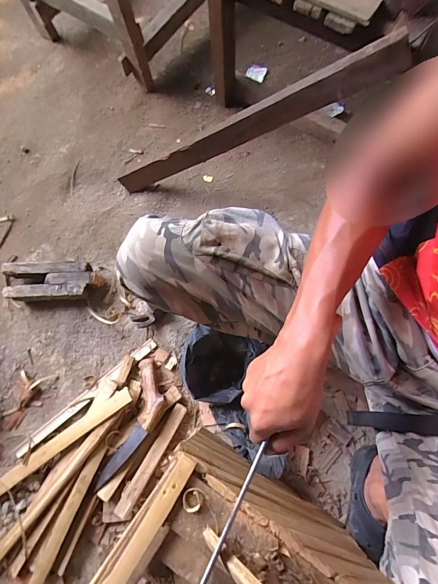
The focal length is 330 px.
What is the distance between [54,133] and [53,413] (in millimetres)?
805

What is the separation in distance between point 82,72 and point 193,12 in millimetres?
424

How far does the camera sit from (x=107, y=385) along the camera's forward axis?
757mm

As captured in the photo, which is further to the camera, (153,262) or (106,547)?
(106,547)

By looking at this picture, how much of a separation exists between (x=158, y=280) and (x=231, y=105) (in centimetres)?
82.3

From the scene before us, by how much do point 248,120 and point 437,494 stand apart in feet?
2.366

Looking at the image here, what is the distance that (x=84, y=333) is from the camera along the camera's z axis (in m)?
0.837

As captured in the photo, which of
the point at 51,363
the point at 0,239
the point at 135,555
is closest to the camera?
the point at 135,555

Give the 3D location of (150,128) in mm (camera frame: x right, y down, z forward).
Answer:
(-209, -498, 1001)

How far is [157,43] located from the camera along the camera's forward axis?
1.030 meters

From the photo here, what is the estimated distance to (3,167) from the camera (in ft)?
3.207

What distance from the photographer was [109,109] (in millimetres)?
1042

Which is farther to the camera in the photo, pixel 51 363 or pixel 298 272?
pixel 51 363

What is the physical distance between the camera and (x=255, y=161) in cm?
96.2

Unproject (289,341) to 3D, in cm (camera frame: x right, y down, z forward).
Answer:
(7.2, 5.1, 33.7)

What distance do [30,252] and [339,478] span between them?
949 millimetres

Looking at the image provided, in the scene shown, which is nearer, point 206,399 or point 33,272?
point 206,399

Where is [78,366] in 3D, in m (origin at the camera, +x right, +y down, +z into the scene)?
(-0.346, 0.183, 0.809)

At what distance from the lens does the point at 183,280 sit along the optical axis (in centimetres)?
43.7

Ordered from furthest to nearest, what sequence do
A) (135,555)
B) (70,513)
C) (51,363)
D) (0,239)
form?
(0,239) > (51,363) > (70,513) > (135,555)

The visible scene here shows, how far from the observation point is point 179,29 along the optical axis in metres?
1.073

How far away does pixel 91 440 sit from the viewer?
702 millimetres
